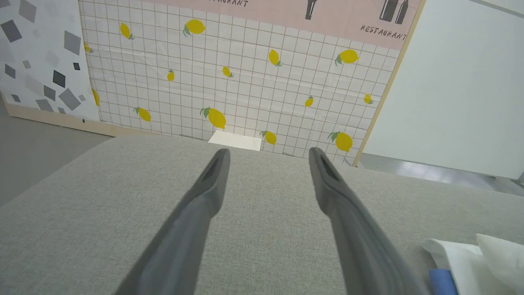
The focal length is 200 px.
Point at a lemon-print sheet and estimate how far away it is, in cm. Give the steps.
Position in the image: (210, 72)
Edge pixels: (87, 56), (376, 106)
Span in the image = sqrt((376 - 87)^2 + (106 - 56)^2) = 293 px
Physical span: about 121.2 cm
Depth = focal length * physical span / span in the image = 200 * 121.2 / 293 = 82.7 cm
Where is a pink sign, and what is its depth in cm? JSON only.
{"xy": [371, 21], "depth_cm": 69.1}
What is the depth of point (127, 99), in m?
0.889
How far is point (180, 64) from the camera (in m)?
0.804
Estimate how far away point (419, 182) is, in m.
0.397
